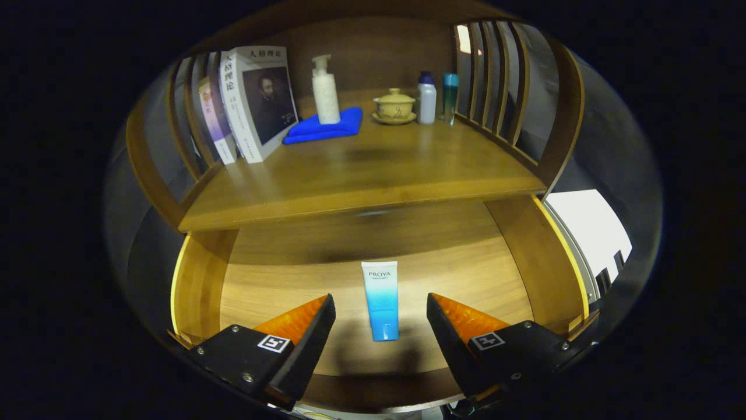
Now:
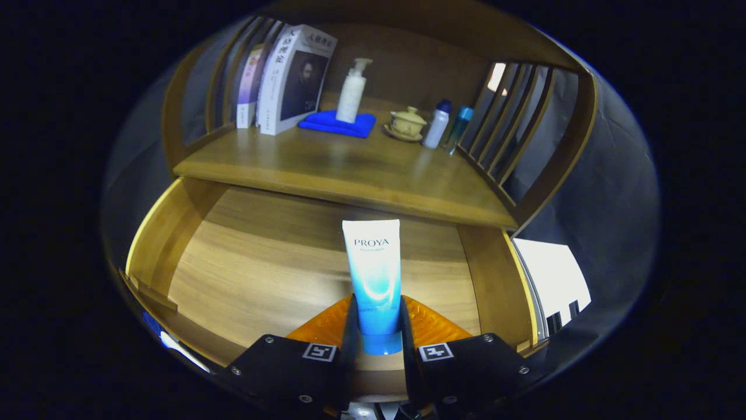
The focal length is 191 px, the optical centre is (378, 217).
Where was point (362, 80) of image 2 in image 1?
[330, 77]
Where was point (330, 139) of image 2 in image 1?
[322, 146]
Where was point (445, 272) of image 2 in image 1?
[484, 253]
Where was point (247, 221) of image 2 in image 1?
[272, 251]
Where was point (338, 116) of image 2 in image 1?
[321, 120]
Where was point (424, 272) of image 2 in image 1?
[460, 258]
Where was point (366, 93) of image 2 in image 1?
[340, 88]
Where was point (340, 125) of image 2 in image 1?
[326, 128]
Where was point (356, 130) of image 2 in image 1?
[345, 129]
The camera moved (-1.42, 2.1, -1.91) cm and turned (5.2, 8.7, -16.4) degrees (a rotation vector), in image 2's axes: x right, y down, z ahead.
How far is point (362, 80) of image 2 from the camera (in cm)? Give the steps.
In image 1: (330, 77)
Lens distortion: too large to triangulate
Estimated depth ~ 27.9 cm
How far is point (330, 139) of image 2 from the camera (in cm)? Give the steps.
In image 1: (322, 146)
Lens distortion: too large to triangulate
Estimated depth ~ 29.5 cm
